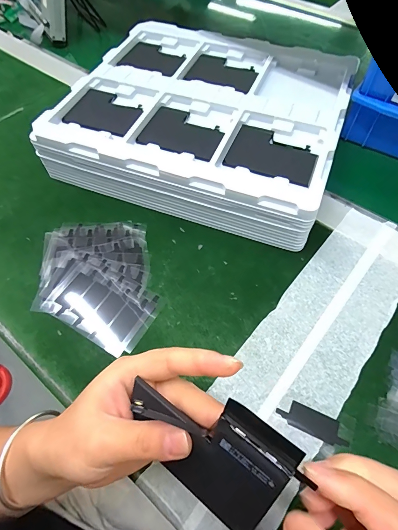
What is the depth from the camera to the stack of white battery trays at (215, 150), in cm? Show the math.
Edge pixels: (32, 123), (320, 205)
Real size parallel to the image plane ≈ 37.9 cm
Size in pixels = √((320 - 32)² + (205 - 123)²) = 299 px
Focal length ≈ 310 px
Distance from the camera = focal length · real size / size in pixels = 310 · 37.9 / 299 = 39.3 cm
